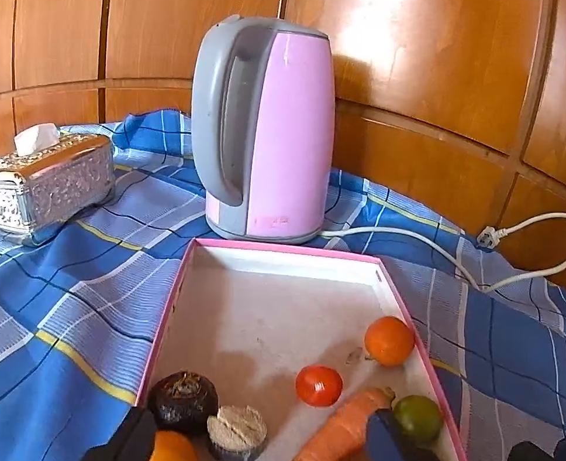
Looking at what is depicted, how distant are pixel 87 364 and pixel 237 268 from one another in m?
0.170

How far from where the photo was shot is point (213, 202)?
39.8 centimetres

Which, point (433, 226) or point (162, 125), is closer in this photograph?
point (433, 226)

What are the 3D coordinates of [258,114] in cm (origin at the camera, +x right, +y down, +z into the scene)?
(-2.2, -11.2, 33.2)

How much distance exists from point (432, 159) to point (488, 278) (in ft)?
0.632

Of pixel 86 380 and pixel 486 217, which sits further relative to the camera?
pixel 486 217

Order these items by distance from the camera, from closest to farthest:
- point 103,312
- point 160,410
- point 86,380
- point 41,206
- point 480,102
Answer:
point 160,410 → point 86,380 → point 103,312 → point 41,206 → point 480,102

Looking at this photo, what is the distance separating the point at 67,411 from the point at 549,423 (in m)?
0.400

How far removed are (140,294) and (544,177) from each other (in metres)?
0.576

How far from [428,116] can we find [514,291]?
0.278 meters

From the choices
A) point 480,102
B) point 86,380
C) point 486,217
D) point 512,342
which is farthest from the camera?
point 486,217

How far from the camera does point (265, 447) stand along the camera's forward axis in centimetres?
18.1

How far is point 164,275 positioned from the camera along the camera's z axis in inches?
12.85

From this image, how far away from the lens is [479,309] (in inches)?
13.94

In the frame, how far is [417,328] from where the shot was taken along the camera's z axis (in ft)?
1.006

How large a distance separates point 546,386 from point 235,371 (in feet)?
1.050

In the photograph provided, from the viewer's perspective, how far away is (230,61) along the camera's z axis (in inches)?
10.82

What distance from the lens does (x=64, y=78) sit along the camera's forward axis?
0.676 meters

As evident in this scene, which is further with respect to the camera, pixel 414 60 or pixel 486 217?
pixel 486 217

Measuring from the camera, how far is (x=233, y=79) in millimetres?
324

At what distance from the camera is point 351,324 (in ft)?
0.976

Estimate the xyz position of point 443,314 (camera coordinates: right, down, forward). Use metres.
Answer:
(0.169, 0.080, 0.342)

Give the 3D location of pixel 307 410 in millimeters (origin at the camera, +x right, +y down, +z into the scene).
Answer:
(17, 115, 211)
